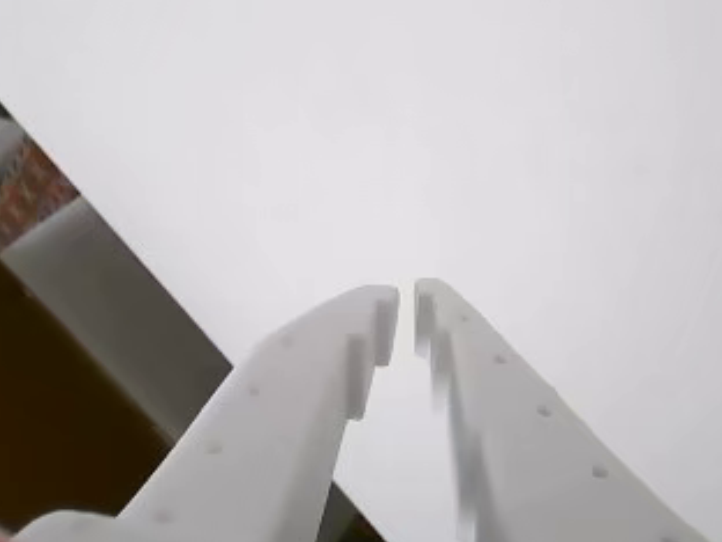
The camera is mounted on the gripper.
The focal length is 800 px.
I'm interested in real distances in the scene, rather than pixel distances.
How far is it from the spot at pixel column 612, row 22 over to the spot at pixel column 646, row 332? about 12.2 cm
How far is the spot at pixel column 646, row 332 beyond the spot at pixel column 702, row 105 as seen from the camera? about 7.3 cm
What is the direct line distance between the spot at pixel column 702, row 105 and the spot at pixel column 413, row 35? about 9.2 cm
Taking depth into account, what's the distance between the spot at pixel column 473, row 121 and the spot at pixel column 547, row 281? about 7.2 cm
Of the spot at pixel column 413, row 35 and the spot at pixel column 547, row 281, is the latter farther from the camera? True or false? true
What is the distance between the camera and the spot at pixel column 612, row 22? about 21.7 cm
Farther one, the spot at pixel column 473, row 121 or the spot at pixel column 649, row 515? the spot at pixel column 473, row 121
